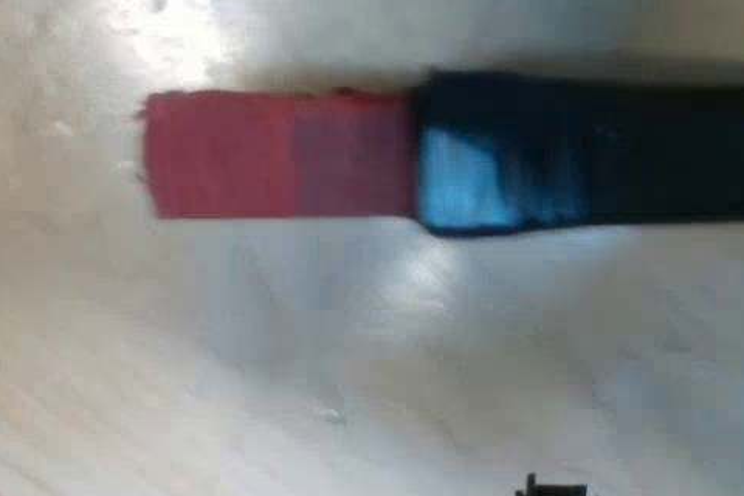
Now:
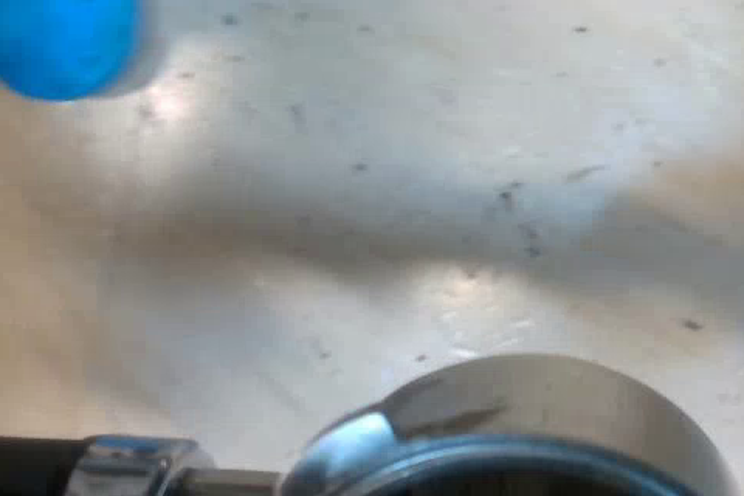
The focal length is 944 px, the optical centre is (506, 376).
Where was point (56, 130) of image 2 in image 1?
out of view
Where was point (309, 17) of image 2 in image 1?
out of view
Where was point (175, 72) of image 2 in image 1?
out of view
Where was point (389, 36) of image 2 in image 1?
out of view
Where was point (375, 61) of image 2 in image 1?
out of view
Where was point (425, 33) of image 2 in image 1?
out of view
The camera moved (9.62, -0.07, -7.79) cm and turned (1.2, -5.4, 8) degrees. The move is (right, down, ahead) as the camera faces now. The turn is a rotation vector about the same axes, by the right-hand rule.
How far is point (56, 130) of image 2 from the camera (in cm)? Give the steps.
Same point in image 1: out of view, so can't triangulate
Depth by eye ≈ 24.8 cm
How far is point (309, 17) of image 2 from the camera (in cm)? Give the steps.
Same point in image 1: out of view, so can't triangulate
Depth by eye ≈ 22.3 cm
